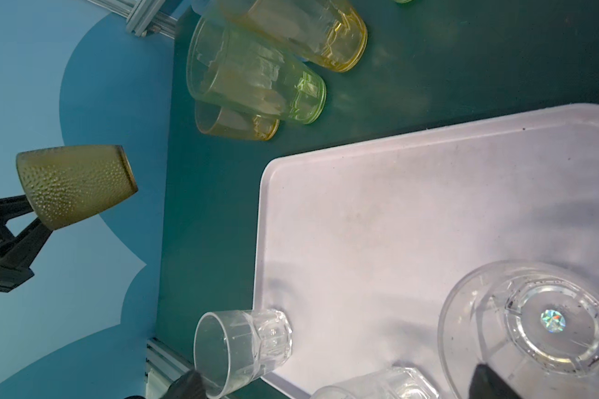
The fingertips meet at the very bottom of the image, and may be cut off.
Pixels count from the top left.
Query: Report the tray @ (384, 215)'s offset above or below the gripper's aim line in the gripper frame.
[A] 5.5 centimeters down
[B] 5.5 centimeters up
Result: A
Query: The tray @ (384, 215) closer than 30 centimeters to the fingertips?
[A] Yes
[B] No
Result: A
